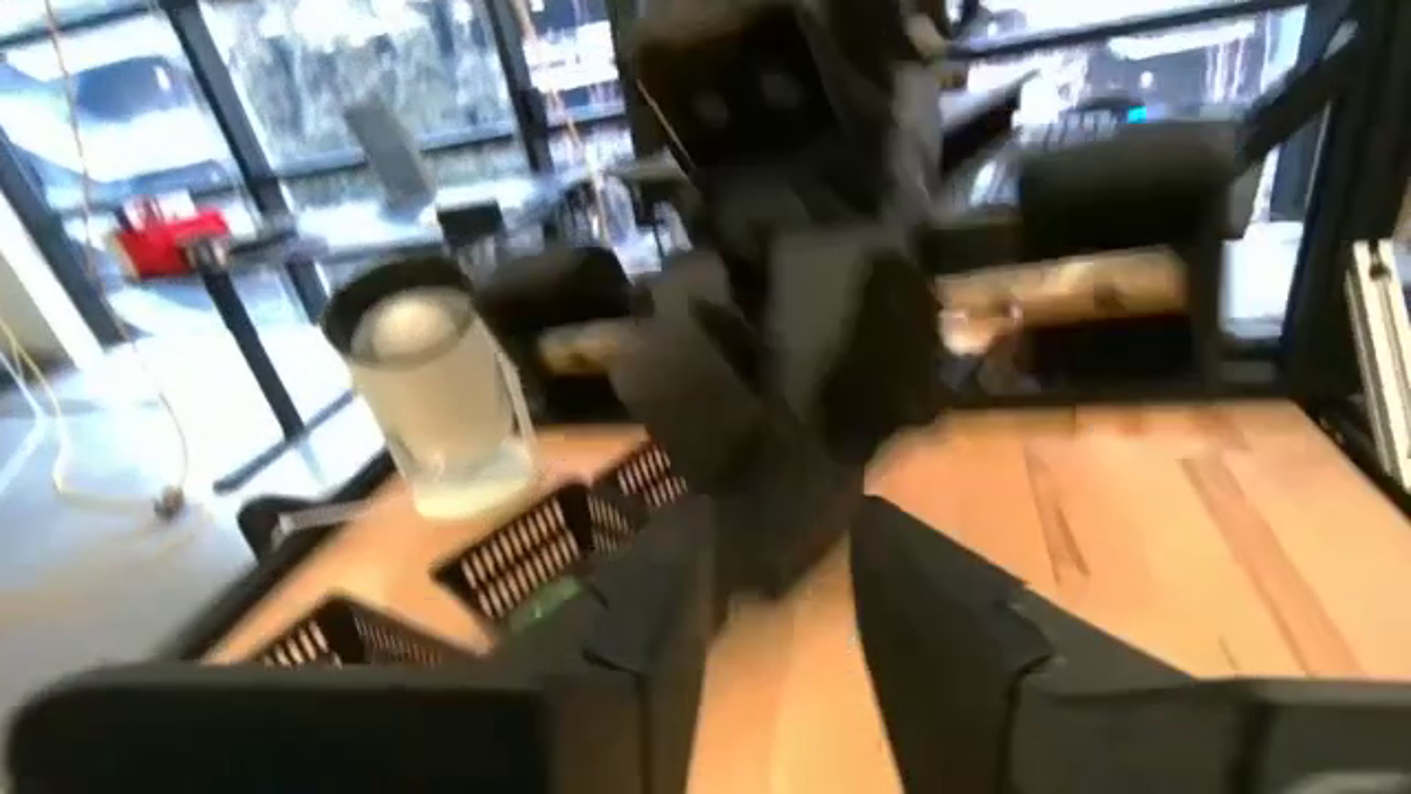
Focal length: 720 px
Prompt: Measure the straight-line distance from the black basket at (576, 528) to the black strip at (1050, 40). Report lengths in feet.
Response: 10.6

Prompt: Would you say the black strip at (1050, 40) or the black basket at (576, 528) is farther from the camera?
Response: black strip

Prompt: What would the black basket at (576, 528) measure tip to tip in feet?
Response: 0.4

